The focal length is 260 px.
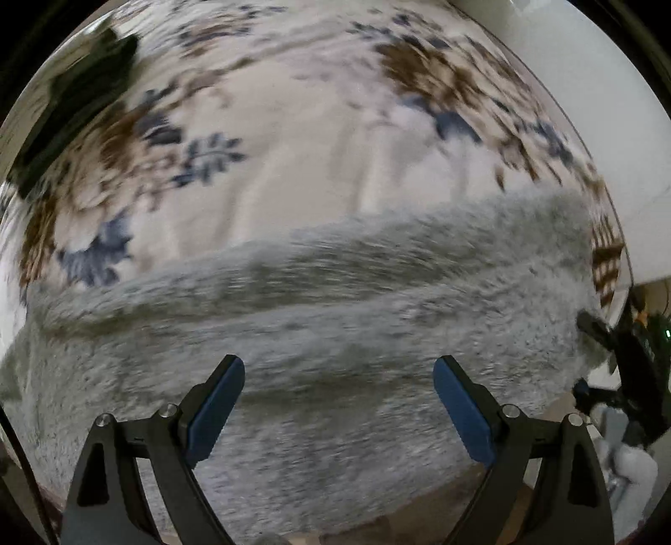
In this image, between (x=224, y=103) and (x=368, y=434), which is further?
(x=224, y=103)

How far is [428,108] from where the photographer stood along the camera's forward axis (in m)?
0.214

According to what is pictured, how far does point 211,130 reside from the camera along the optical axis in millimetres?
197

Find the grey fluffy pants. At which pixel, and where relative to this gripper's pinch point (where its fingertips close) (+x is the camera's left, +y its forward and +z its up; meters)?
[319, 336], offset (0.011, 0.034, 0.001)

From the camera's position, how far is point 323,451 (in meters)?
0.157

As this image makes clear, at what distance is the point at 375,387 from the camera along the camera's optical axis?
16.4 centimetres

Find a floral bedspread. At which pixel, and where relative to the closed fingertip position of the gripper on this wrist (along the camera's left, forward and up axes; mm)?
[294, 138], offset (37, 70, 163)

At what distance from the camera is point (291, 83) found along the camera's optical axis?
0.683 ft

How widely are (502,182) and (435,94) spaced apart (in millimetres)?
126

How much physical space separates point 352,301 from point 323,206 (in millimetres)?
81

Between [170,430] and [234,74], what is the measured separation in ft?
1.096

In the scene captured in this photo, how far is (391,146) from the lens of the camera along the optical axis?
205 millimetres

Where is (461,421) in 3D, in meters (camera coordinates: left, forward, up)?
(-0.048, 0.079, -0.052)

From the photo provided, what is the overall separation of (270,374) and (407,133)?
9.28 inches

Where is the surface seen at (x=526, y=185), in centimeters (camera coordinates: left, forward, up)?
(-21.1, 21.4, 11.0)

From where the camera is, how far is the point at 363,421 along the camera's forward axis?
161mm

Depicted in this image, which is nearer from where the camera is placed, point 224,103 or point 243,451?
point 243,451

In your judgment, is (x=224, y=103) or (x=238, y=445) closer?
(x=238, y=445)

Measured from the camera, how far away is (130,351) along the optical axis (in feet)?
0.509
